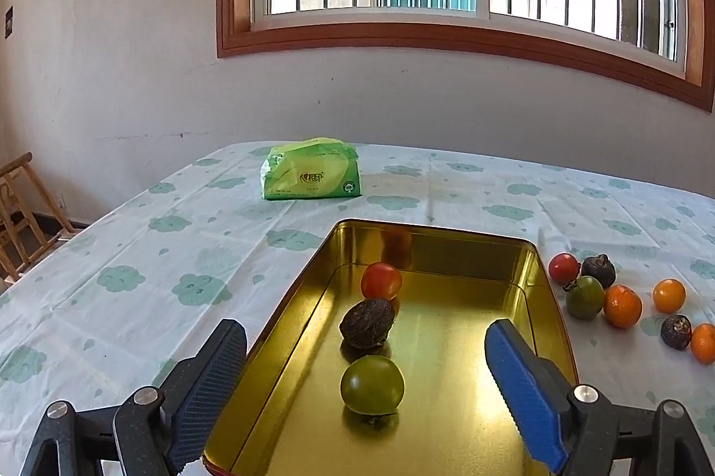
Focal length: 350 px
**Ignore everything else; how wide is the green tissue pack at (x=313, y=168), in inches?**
3.1 in

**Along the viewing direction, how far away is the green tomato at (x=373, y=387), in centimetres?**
17.7 cm

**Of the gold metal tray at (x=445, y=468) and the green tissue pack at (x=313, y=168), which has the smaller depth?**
the gold metal tray

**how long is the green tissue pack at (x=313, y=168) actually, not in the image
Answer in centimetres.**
13.0 cm

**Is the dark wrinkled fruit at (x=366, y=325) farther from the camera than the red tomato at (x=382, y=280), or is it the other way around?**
the red tomato

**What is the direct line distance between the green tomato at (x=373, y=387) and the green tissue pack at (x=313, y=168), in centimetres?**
33.1 cm

